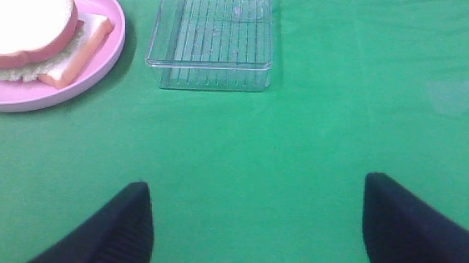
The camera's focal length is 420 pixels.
the bread seen at column 32, row 23 offset from gripper (L/R) (inches; use signs: + is right) = -9.1
fingertips to the bread seen at column 32, row 23 along approach axis (inches) = 14.1
